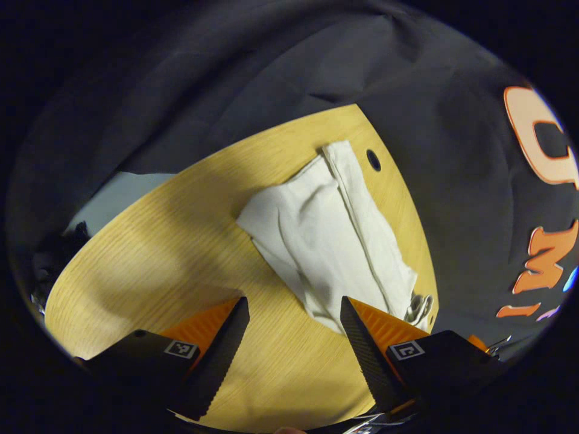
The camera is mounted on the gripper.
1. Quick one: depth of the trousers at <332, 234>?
22.0cm.
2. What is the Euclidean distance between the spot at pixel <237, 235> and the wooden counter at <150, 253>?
7.1cm.
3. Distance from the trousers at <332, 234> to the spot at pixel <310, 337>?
14.0cm.
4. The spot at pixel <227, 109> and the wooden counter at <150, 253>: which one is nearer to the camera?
The wooden counter at <150, 253>.
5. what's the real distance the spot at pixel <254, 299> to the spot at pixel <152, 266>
8.8cm.
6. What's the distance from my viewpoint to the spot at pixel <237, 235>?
15.1cm.
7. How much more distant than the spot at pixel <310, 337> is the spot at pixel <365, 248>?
7.8cm.
